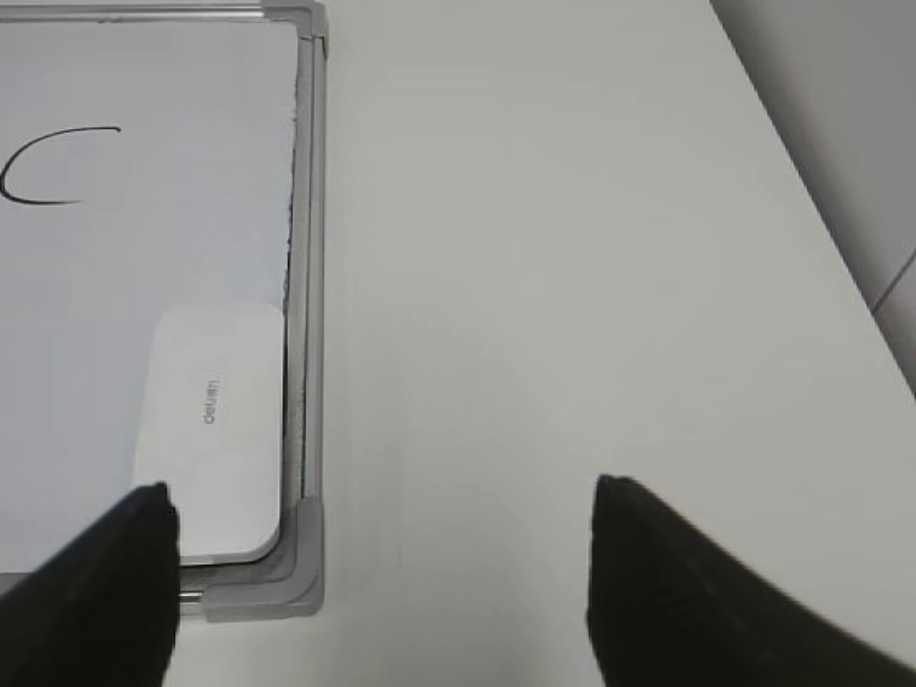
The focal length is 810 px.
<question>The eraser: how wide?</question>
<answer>0.066m</answer>
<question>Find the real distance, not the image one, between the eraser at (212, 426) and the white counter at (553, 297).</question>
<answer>0.194m</answer>
